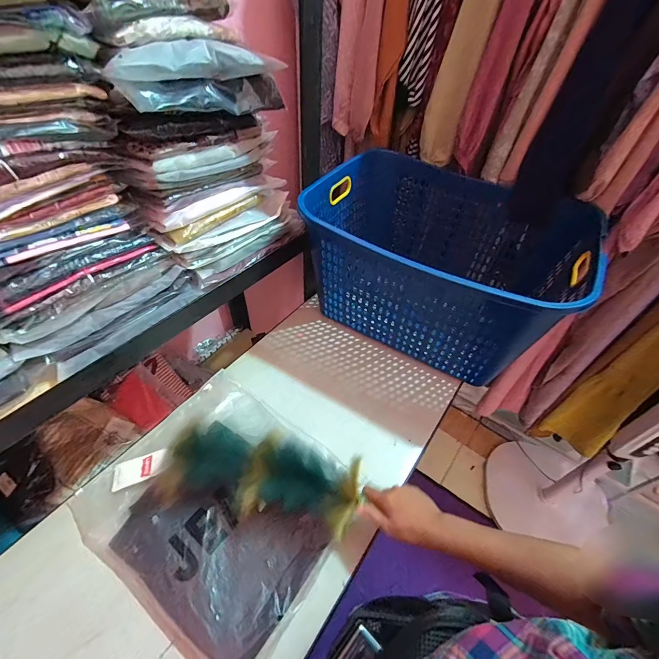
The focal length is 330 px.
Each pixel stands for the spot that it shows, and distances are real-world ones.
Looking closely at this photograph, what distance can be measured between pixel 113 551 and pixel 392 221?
0.947 meters

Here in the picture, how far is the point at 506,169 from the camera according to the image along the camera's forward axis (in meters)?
0.751

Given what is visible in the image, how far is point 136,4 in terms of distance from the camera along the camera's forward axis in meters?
0.425

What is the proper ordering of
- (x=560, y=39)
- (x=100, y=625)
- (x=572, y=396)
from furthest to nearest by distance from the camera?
(x=572, y=396) > (x=560, y=39) > (x=100, y=625)

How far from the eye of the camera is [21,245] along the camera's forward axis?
481 mm

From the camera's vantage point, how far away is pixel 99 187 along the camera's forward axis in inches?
21.12

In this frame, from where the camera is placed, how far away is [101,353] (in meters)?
0.536

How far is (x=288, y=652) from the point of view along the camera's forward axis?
45.1 centimetres

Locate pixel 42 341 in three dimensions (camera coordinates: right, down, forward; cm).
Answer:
(-43.8, 1.8, 50.7)

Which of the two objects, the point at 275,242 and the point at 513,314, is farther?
the point at 275,242

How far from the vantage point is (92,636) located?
0.457 metres

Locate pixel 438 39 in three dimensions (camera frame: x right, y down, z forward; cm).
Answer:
(22.9, -60.6, 69.7)

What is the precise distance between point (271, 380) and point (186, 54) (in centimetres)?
57.2

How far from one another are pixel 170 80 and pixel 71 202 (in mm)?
238

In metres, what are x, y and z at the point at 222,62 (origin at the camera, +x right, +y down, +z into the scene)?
(-0.164, -0.407, 0.507)

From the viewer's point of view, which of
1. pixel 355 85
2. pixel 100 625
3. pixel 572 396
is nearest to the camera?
pixel 100 625

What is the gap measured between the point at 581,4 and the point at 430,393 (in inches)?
28.48

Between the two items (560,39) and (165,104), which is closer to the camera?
(165,104)

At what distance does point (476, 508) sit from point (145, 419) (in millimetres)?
1174

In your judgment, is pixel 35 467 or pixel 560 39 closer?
pixel 560 39

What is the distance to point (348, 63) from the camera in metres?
0.812

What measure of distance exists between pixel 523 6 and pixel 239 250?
682 mm

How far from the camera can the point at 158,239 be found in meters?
0.623
